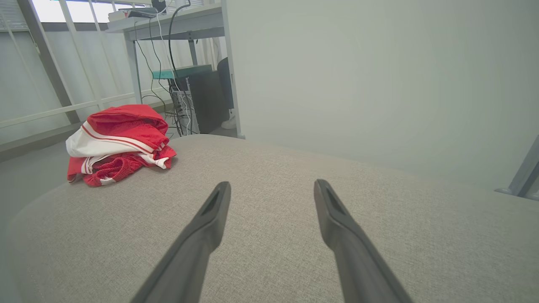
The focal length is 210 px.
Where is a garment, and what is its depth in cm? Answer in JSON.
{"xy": [118, 142], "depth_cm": 42.7}
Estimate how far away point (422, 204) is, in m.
0.30
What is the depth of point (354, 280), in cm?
6.3
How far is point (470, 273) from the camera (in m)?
0.20
